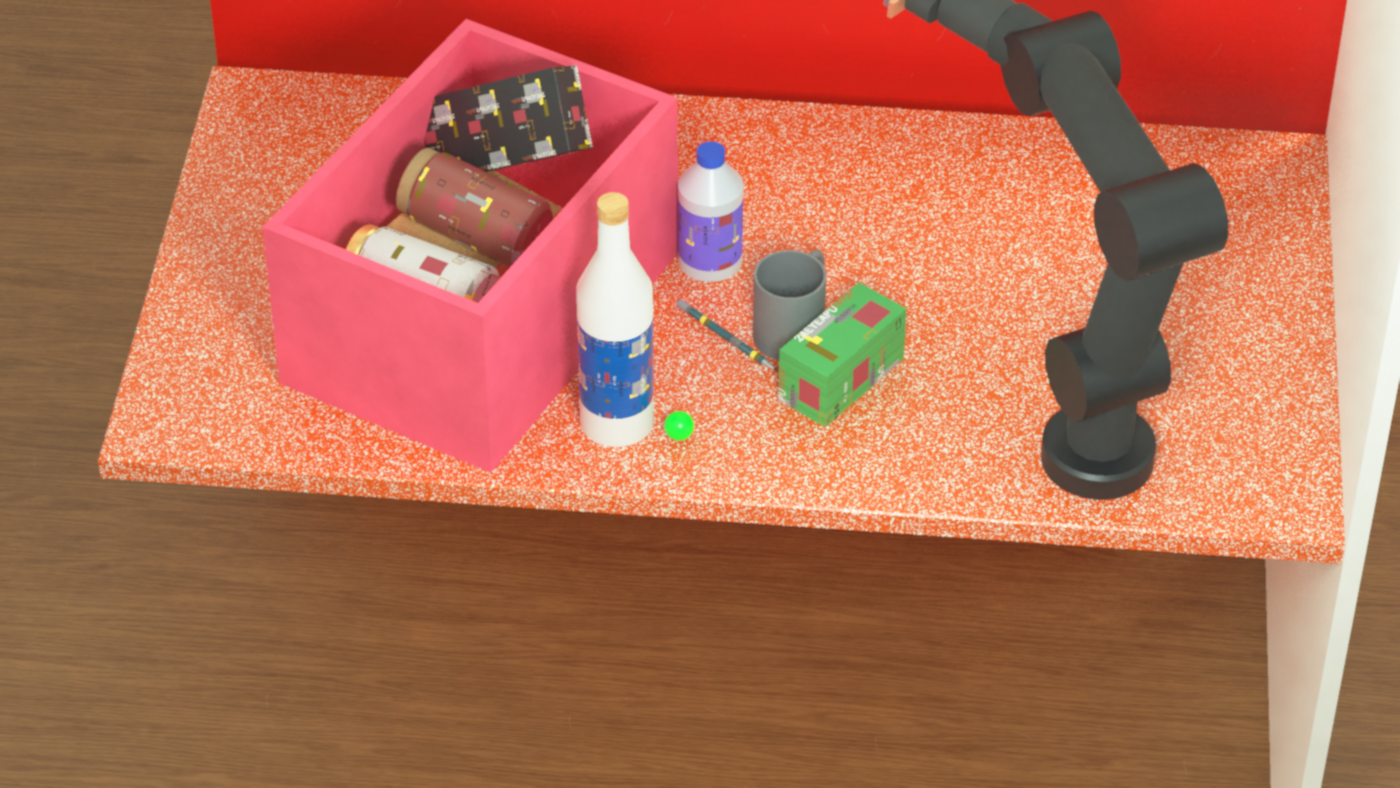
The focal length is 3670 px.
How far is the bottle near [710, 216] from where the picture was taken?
12.7 ft
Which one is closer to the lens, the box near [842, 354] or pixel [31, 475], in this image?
the box near [842, 354]
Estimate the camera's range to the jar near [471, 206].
12.4 ft
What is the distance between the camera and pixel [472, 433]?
12.2 ft
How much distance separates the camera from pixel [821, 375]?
12.3 ft
